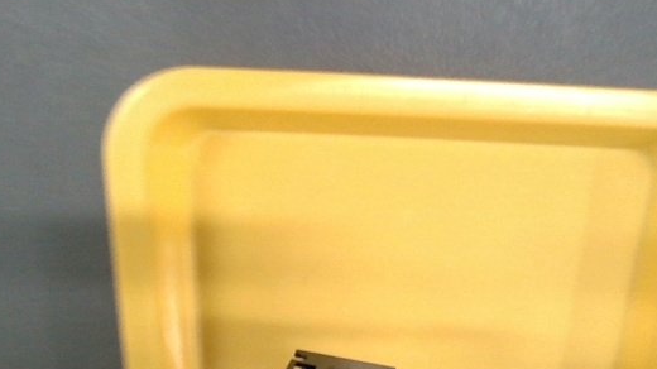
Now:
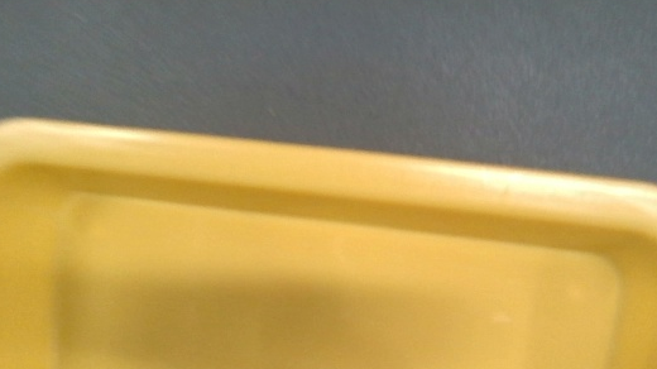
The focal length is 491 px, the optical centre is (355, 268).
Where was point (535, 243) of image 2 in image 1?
[588, 151]
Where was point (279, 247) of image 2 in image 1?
[386, 168]
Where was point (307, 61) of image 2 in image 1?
[403, 4]
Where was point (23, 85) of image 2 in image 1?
[134, 34]
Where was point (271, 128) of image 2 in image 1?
[372, 66]
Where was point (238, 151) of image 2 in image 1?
[374, 90]
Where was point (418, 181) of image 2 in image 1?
[518, 108]
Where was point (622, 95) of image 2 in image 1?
[655, 26]
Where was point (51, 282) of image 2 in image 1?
[186, 215]
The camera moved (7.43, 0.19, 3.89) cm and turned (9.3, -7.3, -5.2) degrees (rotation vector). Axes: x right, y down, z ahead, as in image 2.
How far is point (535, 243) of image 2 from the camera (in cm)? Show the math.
Match in image 1: (588, 151)
Lens distortion: small
With the camera's turn undone = (588, 151) rotated by (-9.3, 7.3, 5.2) degrees = (670, 253)
Parallax in x = 670 − 535 = 135 px
Pixels from centre = 670 − 355 = 315 px
Depth = (focal length × move right − pixels from centre × move ahead) / parallax = (491 × 7.43 − 315 × 3.89) / 135 = (3648.13 − 1225.35) / 135 = 2422.78 / 135 = 17.9 cm
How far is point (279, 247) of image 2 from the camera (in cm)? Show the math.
Match in image 1: (386, 168)
Lens distortion: small
With the camera's turn undone = (386, 168) rotated by (-9.3, 7.3, 5.2) degrees = (454, 254)
Parallax in x = 454 − 279 = 175 px
Pixels from centre = 454 − 355 = 99 px
Depth = (focal length × move right − pixels from centre × move ahead) / parallax = (491 × 7.43 − 99 × 3.89) / 175 = (3648.13 − 385.11) / 175 = 3263.02 / 175 = 18.6 cm
